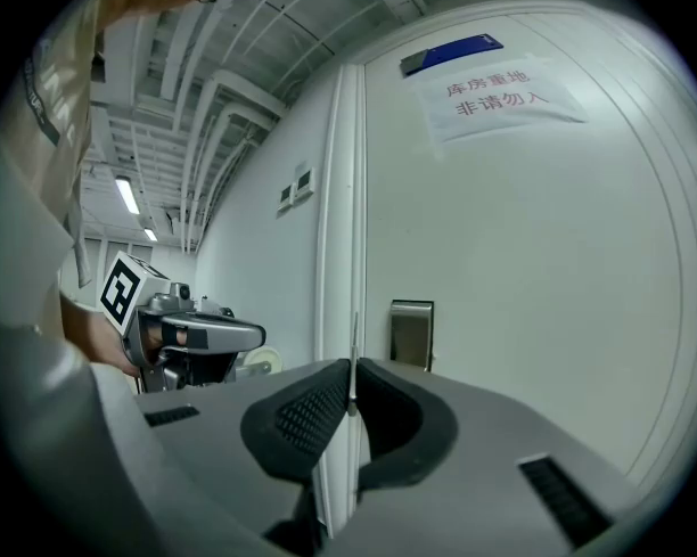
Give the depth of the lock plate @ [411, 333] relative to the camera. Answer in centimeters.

25.7 cm

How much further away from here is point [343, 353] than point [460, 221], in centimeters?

11.4 cm

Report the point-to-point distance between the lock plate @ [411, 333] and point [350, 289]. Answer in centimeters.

14.6 cm

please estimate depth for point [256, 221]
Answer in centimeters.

75.6 cm

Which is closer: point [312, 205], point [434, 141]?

point [434, 141]

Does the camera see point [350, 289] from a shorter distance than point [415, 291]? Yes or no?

no

